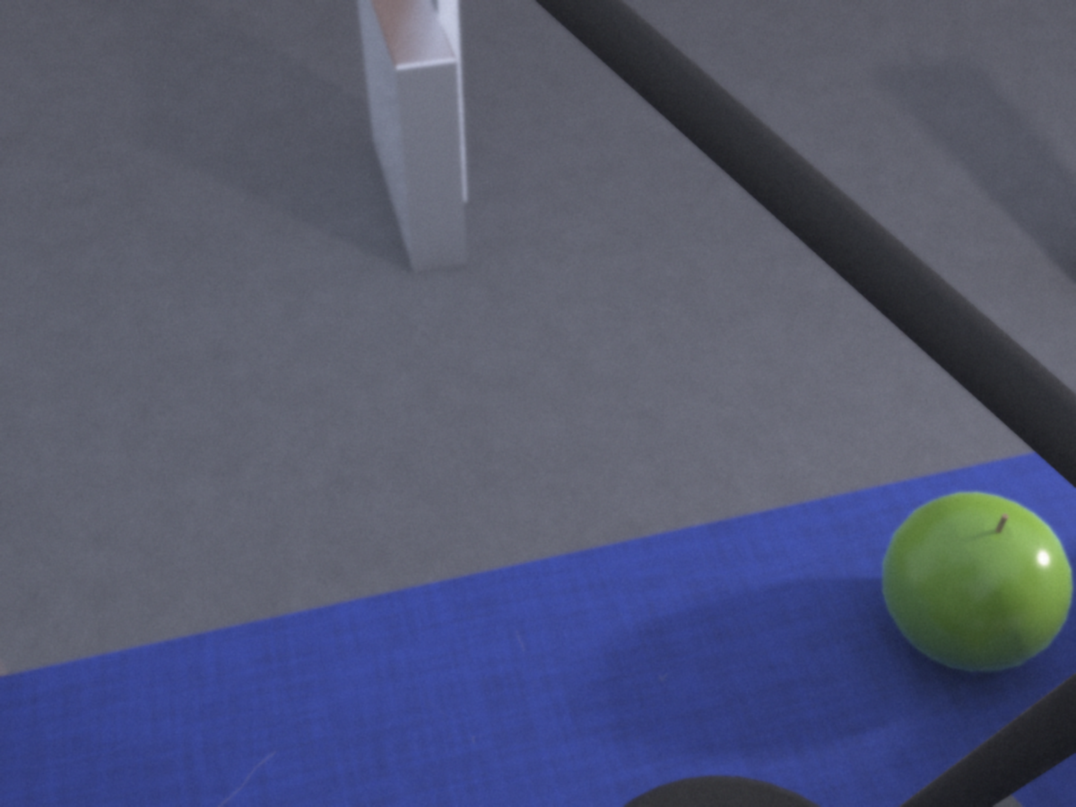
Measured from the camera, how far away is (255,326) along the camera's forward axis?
2033 mm

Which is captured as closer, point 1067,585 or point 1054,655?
point 1067,585

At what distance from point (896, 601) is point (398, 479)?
1.341m

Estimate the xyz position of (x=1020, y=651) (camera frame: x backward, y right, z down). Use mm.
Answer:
(-490, 201, 103)

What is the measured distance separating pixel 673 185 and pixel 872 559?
5.999 ft

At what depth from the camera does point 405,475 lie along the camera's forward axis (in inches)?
71.04

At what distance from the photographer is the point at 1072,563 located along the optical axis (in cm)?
57.0

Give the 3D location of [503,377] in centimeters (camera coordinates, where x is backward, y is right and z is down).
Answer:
(-195.1, -5.7, -4.2)

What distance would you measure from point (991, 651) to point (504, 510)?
4.244ft

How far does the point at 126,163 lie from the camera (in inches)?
92.99

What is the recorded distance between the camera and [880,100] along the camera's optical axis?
2540mm

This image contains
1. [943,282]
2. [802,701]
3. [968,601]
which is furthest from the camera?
[802,701]

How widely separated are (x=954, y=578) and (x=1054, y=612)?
44mm

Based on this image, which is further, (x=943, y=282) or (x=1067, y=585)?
(x=1067, y=585)

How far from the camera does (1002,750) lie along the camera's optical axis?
252 mm

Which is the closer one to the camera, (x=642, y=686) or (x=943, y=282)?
(x=943, y=282)

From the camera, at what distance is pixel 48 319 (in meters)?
2.042

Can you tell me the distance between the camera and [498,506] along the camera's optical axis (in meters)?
1.765

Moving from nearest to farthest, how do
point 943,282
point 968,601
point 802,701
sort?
point 943,282
point 968,601
point 802,701

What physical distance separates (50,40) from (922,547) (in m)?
2.687

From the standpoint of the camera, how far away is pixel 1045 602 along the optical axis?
1.588 feet

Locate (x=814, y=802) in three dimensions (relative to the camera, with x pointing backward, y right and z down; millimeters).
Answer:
(-472, 111, 160)

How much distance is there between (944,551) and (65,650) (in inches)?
54.68
